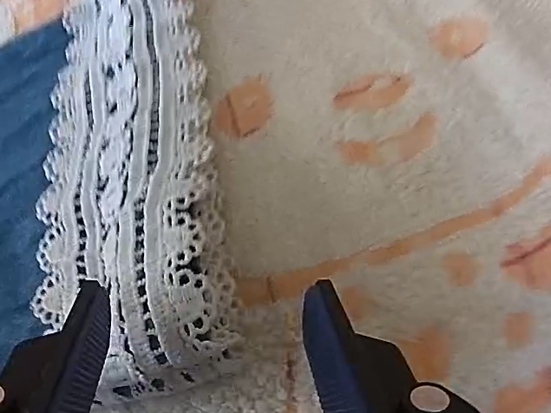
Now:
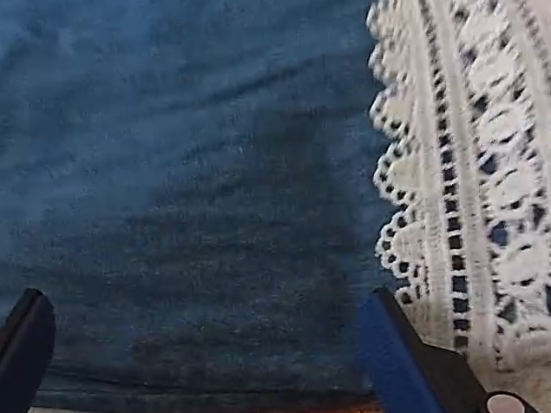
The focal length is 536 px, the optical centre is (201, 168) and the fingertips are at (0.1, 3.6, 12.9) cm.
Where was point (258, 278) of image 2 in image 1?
out of view
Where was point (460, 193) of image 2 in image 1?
[87, 258]
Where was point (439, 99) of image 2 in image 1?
[77, 188]
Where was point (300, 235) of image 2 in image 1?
out of view
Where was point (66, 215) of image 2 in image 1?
out of view
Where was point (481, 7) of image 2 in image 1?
[125, 97]
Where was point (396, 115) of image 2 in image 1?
[50, 208]
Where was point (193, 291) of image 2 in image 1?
out of view
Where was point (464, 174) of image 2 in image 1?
[91, 244]
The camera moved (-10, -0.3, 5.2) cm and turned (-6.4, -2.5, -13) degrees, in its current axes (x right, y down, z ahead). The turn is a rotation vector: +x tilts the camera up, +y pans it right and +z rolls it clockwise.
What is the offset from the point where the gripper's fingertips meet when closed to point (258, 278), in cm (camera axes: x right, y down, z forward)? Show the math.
In image 1: out of view, so can't triangulate
Depth: about 13.3 cm
Right of the camera = (x - centre x) * depth / focal length = (258 - 201) * 13.3 / 536 = 1.4 cm
Down from the camera = (y - centre y) * depth / focal length = (278 - 168) * 13.3 / 536 = 2.7 cm
From the fingertips = (right, down, depth) - fingertips = (1.4, 2.7, 13.3) - (0.1, 3.6, 12.9) = (1.3, -0.9, 0.4) cm
Between the fingers? maybe
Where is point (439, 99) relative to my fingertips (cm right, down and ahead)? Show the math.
In image 1: (77, 188)
Lens distortion: noticeable, but triangulation still works here
Without the rotation = (77, 188) rotated by (6.4, 2.5, 13) degrees = (106, 103)
Parallax in x = 106 - 439 = -333 px
Pixels from centre = 106 - 201 = -95 px
Depth = (focal length * move right - pixels from centre * move ahead) / parallax = (536 * (-10) - (-95) * 5.2) / (-333) = (-5360 - (-494)) / (-333) = -4866 / (-333) = 14.6 cm
Right of the camera: about 7.0 cm
Down from the camera: about -2.0 cm
From the fingertips = (right, down, depth) - fingertips = (7.0, -2.0, 14.6) - (0.1, 3.6, 12.9) = (6.9, -5.6, 1.7) cm
Between the fingers? no
